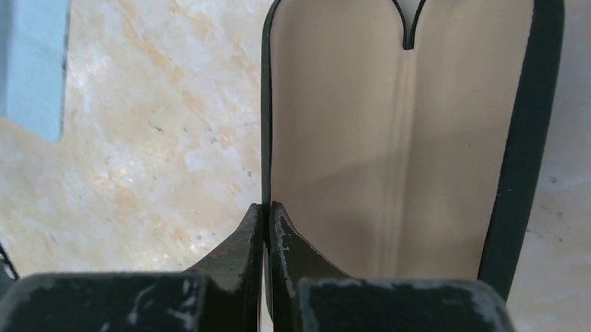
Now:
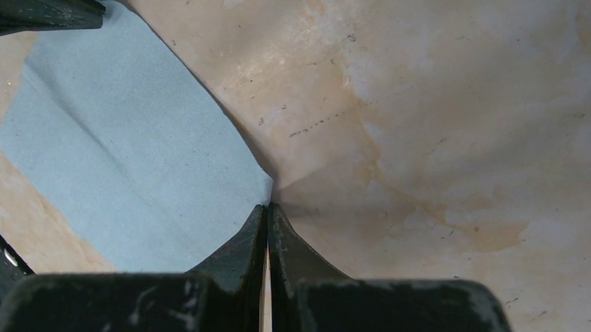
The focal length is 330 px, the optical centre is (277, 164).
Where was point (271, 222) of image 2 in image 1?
on the gripper
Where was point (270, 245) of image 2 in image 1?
on the gripper
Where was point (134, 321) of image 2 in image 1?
on the gripper
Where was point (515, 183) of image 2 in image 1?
hidden
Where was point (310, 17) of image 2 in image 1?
[233, 192]
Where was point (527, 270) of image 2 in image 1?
out of view
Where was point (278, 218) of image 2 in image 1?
on the gripper
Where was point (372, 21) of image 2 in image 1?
hidden
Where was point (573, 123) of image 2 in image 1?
hidden
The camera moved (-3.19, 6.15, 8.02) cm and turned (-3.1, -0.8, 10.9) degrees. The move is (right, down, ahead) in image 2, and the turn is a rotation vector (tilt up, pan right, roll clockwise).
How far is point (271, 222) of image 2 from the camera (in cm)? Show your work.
In image 1: it moves with the camera, so can't triangulate
Estimated depth ~ 11.8 cm
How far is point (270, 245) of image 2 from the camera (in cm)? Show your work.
In image 1: it moves with the camera, so can't triangulate
Estimated depth ~ 9.5 cm
